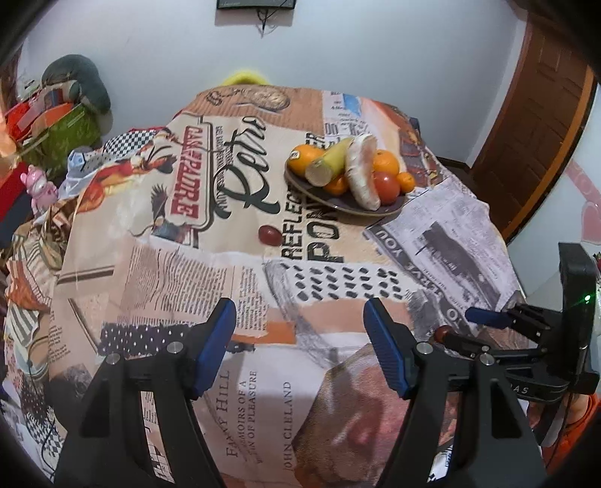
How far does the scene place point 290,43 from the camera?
0.908 m

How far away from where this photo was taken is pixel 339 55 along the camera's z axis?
999mm

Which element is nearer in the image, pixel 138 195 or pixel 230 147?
pixel 138 195

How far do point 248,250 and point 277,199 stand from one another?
0.088 m

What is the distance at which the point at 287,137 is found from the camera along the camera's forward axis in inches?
16.86

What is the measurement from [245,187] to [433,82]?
5.544ft

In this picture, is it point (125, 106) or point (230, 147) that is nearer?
point (230, 147)

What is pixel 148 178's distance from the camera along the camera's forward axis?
0.868 feet

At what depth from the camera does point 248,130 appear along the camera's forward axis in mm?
389

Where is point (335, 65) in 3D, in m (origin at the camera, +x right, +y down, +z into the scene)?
(0.201, -1.026, 1.052)

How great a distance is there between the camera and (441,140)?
1578 mm

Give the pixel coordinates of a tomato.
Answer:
[386, 186]

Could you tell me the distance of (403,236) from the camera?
293mm

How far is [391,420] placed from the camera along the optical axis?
132 mm

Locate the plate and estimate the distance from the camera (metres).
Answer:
(339, 206), 0.285 metres

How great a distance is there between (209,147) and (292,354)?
36.4 centimetres

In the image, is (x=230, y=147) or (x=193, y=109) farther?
(x=193, y=109)

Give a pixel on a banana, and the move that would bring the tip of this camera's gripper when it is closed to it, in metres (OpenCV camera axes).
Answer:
[331,162], offset (0.036, -0.129, 0.133)

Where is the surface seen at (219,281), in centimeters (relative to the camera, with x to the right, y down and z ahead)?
(-8.2, 4.0, 21.9)

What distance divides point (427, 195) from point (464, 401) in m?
0.393
